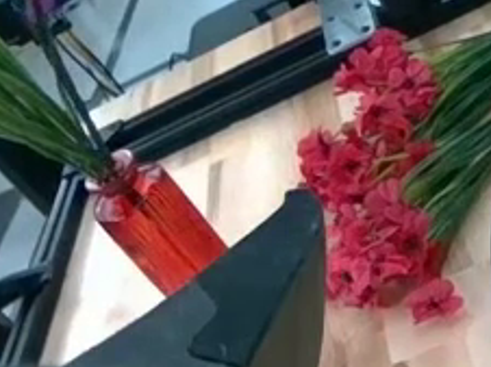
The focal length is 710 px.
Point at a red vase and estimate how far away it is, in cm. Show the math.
Location: (150, 218)
Edge pixels: (122, 247), (182, 192)
Size in the image = √((182 − 122)² + (247 − 192)²) = 81 px
Real size ≈ 4.9 cm
Distance = focal length × real size ÷ size in the image = 710 × 4.9 ÷ 81 = 43.0 cm
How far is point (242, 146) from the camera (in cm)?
63.7
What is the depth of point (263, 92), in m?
0.668
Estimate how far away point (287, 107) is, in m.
0.656
